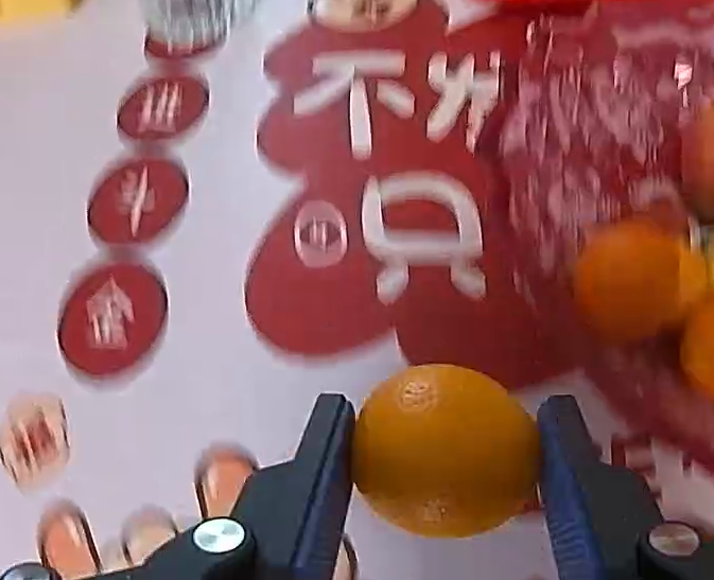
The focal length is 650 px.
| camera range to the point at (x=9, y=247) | 31.0 centimeters |
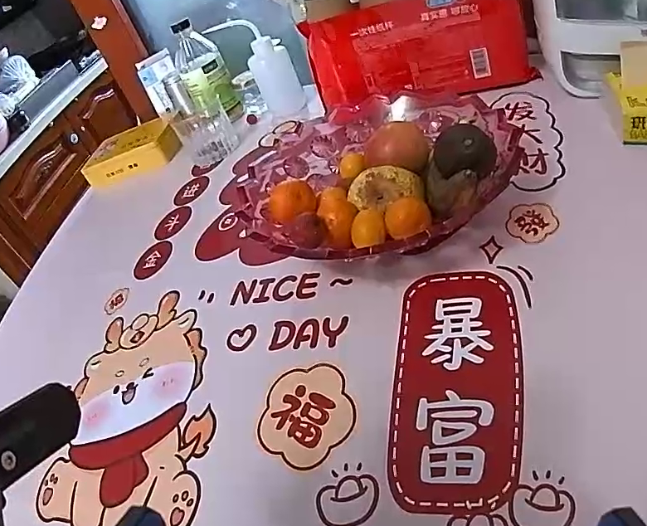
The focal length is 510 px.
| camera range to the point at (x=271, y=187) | 53.1 centimeters |
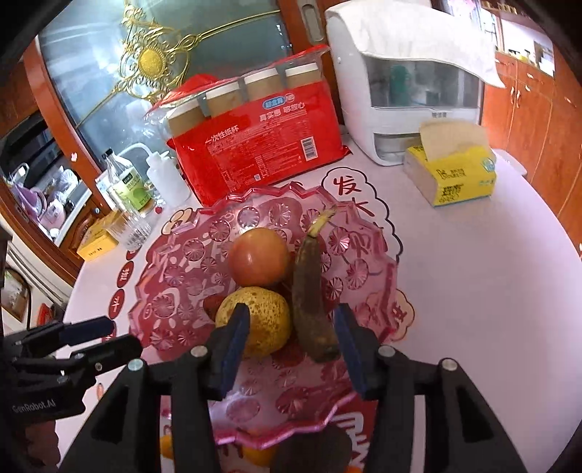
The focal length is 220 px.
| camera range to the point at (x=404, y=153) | 31.6 centimeters |
